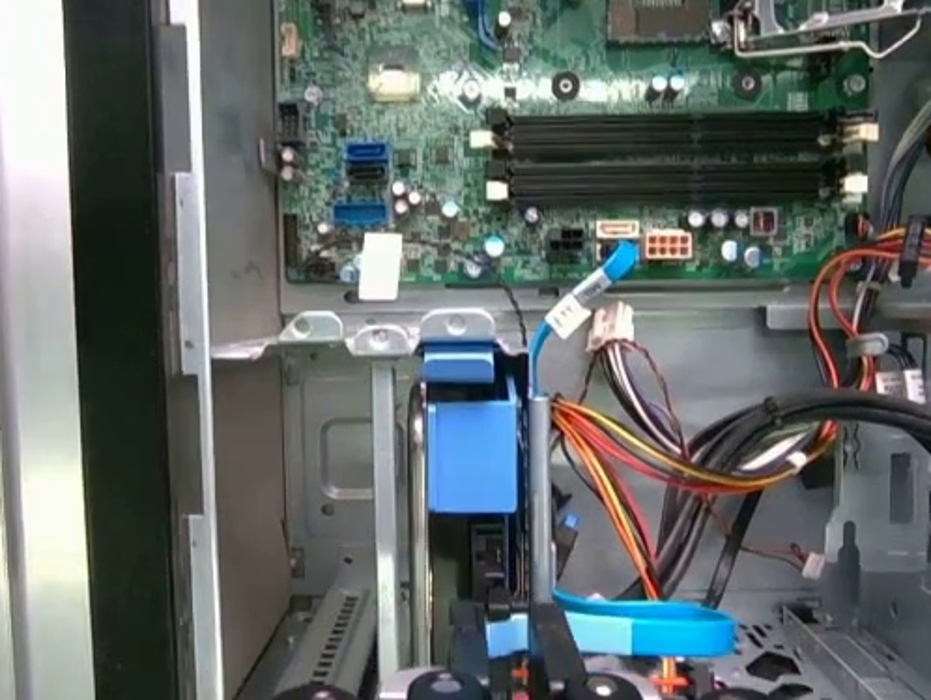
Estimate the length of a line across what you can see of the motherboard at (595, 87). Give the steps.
Actual span ~ 24.6 cm
Edge pixels: (277, 87), (870, 87)
Span in the image = 870 - 277 = 593 px
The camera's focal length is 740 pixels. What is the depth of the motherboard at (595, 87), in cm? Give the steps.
Depth = focal length * actual span / span in the image = 740 * 24.6 / 593 = 30.7 cm
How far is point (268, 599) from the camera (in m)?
0.286
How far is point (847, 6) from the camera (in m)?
0.300
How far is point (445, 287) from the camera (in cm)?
31.5
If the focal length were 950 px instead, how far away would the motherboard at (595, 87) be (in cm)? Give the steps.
Depth = focal length * actual span / span in the image = 950 * 24.6 / 593 = 39.4 cm
